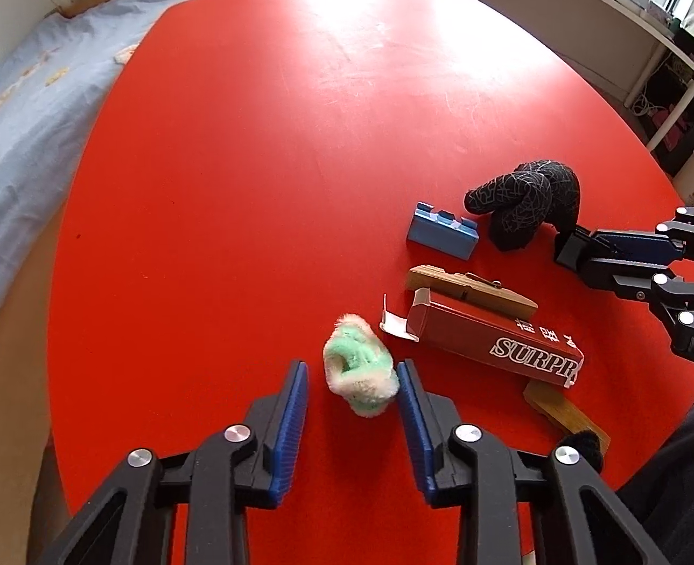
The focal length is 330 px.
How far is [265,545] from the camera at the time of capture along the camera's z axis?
0.308 feet

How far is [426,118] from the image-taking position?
0.646ft

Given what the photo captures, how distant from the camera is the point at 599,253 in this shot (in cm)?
14.1

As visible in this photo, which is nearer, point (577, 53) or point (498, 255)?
point (498, 255)

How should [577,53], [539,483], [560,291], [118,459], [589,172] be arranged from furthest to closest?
[577,53] → [589,172] → [560,291] → [118,459] → [539,483]

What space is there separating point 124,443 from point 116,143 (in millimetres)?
202

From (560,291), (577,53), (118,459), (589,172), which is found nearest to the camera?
(118,459)

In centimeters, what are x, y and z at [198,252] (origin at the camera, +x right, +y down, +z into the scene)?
(-7.1, -1.5, 14.6)

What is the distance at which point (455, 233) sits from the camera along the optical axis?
14.2 centimetres

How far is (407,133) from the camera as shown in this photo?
0.188 metres

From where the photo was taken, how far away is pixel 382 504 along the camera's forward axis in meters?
0.104

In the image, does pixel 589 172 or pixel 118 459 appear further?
pixel 589 172

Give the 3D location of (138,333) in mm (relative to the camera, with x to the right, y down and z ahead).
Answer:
(-95, 23, 128)

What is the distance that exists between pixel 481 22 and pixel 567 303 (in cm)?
40.1

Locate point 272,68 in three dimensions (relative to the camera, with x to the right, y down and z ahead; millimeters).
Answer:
(-60, -171, 221)

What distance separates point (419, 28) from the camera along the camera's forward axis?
276mm

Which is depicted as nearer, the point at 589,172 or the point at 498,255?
the point at 498,255

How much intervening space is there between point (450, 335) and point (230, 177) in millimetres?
137

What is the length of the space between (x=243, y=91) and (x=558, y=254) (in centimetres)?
23.2

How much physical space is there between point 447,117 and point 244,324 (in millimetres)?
184

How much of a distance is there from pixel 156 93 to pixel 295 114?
13.7 cm

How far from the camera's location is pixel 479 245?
15.4cm

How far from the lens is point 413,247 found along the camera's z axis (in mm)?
152
